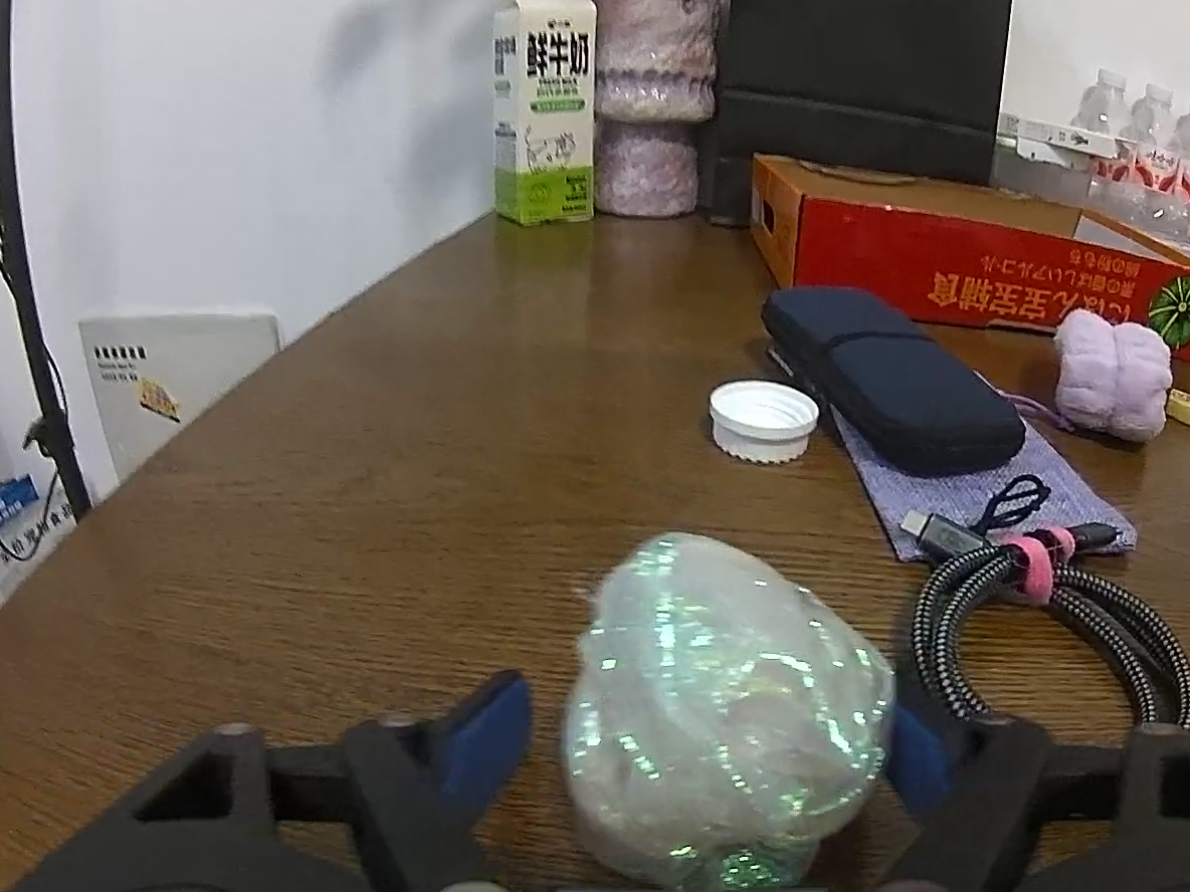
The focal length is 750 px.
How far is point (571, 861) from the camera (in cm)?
13.7
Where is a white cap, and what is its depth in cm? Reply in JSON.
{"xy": [764, 421], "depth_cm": 27.3}
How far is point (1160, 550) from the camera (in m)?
0.247
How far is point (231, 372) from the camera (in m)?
0.888
